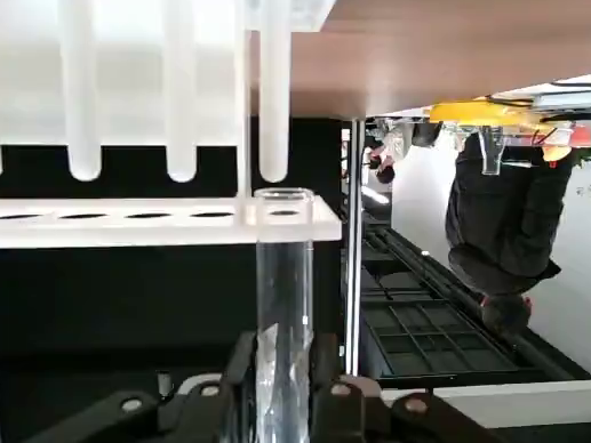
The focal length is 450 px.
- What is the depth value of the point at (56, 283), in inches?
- 53.9 in.
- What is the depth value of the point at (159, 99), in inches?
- 6.7 in.
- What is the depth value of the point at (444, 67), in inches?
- 14.4 in.
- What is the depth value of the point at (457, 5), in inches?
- 7.6 in.
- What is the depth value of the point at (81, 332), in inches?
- 55.6 in.
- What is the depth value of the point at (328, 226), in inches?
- 6.0 in.
